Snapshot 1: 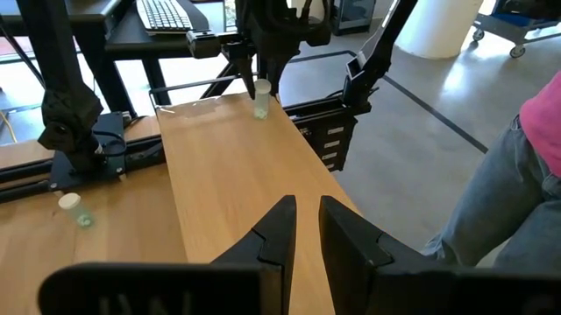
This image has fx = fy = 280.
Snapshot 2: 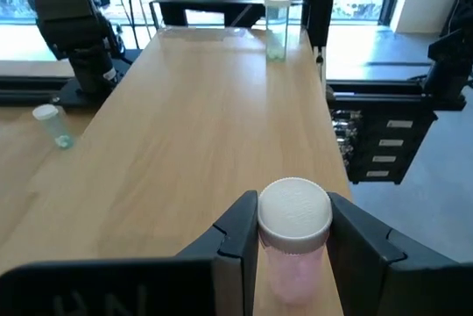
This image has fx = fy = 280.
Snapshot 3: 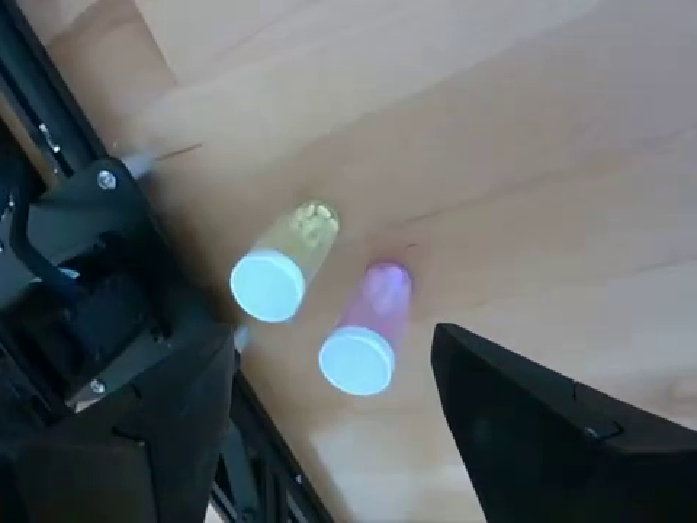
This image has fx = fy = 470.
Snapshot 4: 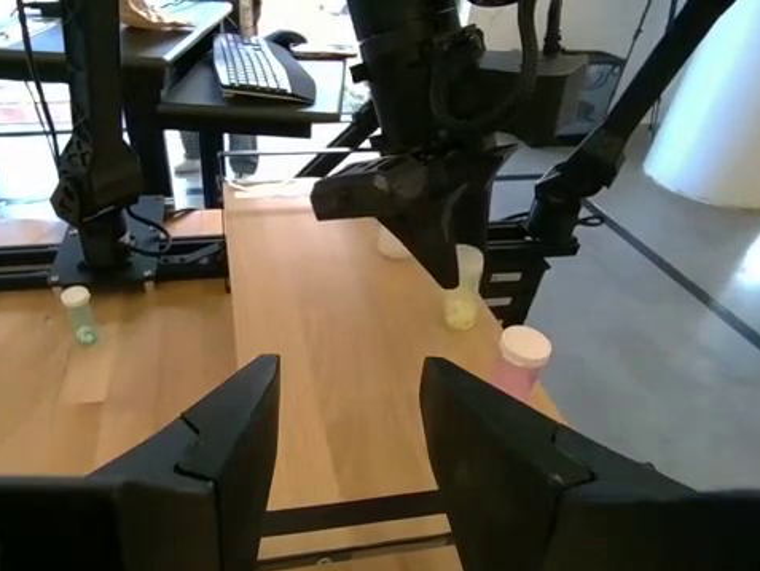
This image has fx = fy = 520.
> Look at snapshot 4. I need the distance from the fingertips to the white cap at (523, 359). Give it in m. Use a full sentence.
Measured from the fingertips, the white cap at (523, 359) is 0.197 m away.
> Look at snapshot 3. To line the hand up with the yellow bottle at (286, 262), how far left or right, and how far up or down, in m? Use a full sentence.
Depth aside, aligning with the yellow bottle at (286, 262) needs a move of 0.011 m to the left and 0.001 m up.
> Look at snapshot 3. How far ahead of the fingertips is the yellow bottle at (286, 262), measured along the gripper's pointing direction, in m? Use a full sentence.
For the fingertips to be even with the yellow bottle at (286, 262), the arm must advance 0.057 m.
